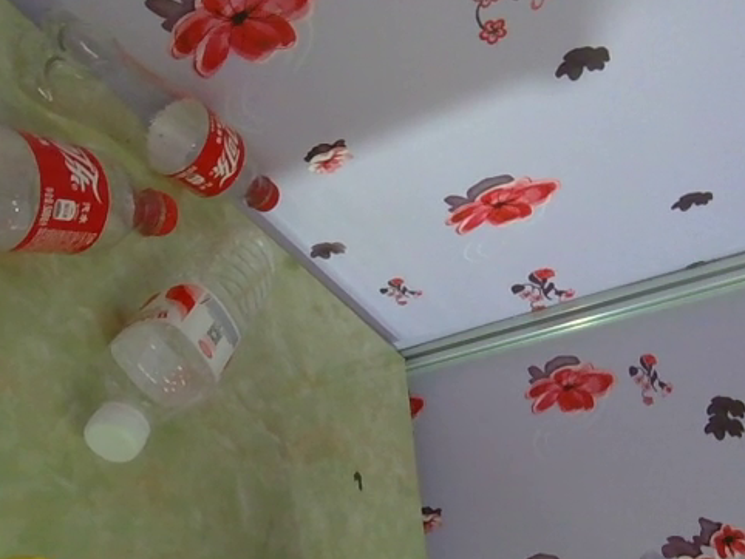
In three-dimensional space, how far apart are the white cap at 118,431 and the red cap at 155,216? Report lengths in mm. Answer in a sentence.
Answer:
I get 154 millimeters.
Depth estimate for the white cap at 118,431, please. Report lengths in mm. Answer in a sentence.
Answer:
That's 328 millimeters.
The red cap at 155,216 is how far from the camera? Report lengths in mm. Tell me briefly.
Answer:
Depth: 404 millimeters.
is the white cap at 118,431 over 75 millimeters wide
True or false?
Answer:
false
